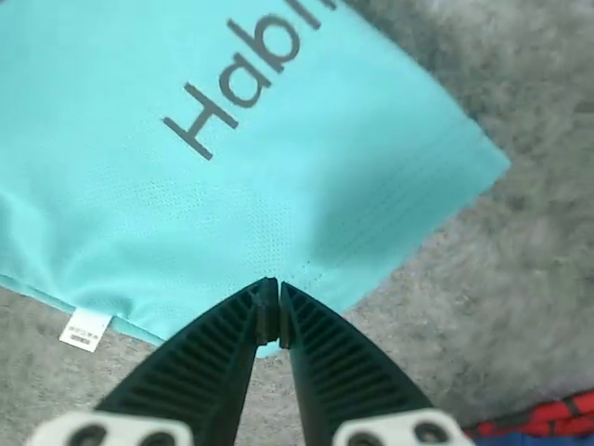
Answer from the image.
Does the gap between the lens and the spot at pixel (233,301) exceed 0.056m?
Yes.
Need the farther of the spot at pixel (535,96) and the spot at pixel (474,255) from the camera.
The spot at pixel (474,255).
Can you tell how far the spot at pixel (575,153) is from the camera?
~0.146m.
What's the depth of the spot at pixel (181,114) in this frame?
~0.137m.
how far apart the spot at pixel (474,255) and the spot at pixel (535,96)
~0.064m.
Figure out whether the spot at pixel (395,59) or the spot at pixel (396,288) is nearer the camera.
The spot at pixel (395,59).
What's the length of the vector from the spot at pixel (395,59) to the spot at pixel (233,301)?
~0.085m.
